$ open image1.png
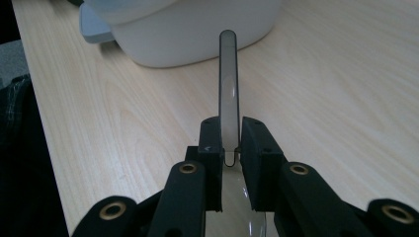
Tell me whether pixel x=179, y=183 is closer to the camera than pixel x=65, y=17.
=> yep
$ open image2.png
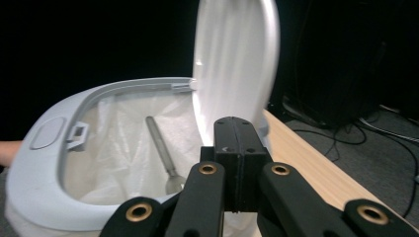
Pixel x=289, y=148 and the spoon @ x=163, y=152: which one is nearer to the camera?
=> the spoon @ x=163, y=152
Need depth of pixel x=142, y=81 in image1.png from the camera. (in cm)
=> about 21.3 cm
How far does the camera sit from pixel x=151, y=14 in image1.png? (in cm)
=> about 16.3 cm
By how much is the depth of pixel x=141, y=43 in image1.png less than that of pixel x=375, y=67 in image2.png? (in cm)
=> 111.7 cm
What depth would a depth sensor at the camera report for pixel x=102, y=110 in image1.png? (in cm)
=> about 19.8 cm
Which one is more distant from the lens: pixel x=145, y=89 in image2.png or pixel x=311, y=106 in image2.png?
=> pixel x=311, y=106 in image2.png
